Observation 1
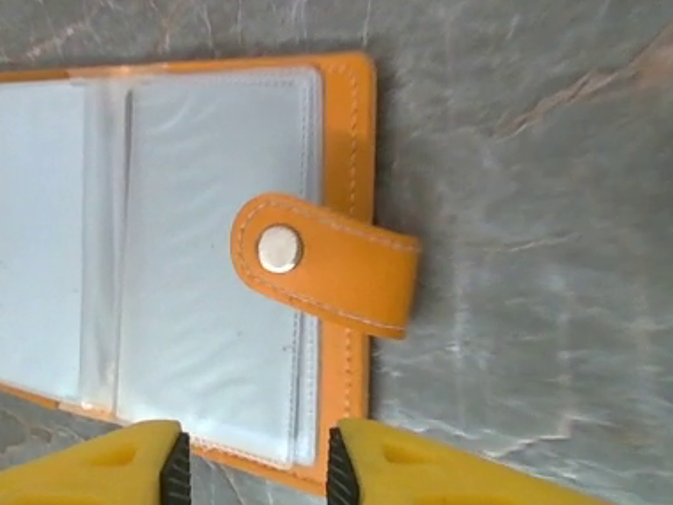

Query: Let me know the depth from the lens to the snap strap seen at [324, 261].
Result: About 14.0 cm.
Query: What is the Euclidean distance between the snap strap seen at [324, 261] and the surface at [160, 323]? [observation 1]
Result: About 6.3 cm.
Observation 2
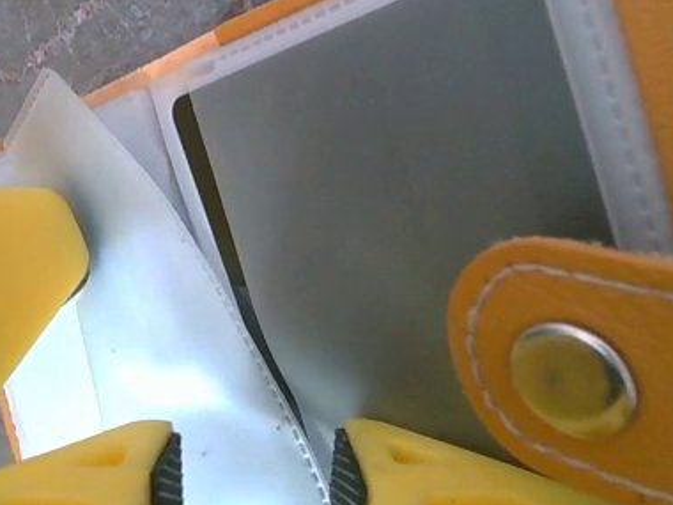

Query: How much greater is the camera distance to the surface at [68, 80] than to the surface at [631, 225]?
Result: About 5.6 cm.
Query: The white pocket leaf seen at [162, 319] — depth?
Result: About 10.9 cm.
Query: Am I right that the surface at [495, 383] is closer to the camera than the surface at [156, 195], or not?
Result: Yes.
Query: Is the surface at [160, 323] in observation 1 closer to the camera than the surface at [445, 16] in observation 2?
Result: No.
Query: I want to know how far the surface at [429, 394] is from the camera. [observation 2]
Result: About 8.6 cm.
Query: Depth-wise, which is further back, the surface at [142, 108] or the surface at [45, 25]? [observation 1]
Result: The surface at [45, 25].
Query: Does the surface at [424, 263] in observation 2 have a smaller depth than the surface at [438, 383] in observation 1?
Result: Yes.
